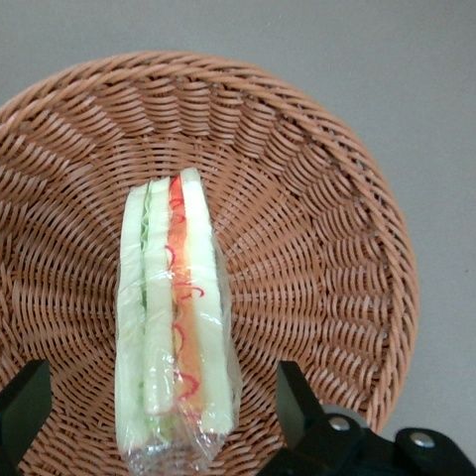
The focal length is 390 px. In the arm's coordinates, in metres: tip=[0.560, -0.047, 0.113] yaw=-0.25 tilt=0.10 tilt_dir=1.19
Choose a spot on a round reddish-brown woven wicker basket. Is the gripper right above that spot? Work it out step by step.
Round reddish-brown woven wicker basket: at (3, 247)
Spot straight below the gripper: (166, 366)
Gap right in the image ≈ -0.113 m
Gap up in the image ≈ 0.044 m
Image right, in the arm's axes = (cos(yaw), sin(yaw)) = (cos(-0.25), sin(-0.25)) = (0.969, -0.247)
Image up, in the arm's axes = (-sin(yaw), cos(yaw)) = (0.247, 0.969)
Move = gap right × image right + gap up × image up = -0.113 × (0.969, -0.247) + 0.044 × (0.247, 0.969) = (-0.099, 0.071) m
Target = tip + move = (0.560, -0.047) + (-0.099, 0.071) = (0.461, 0.024) m
Length of the move = √((-0.099)² + 0.071²) = 0.122 m
Lined up (within 0.02 m)? 0.122 ≥ 0.02, so no
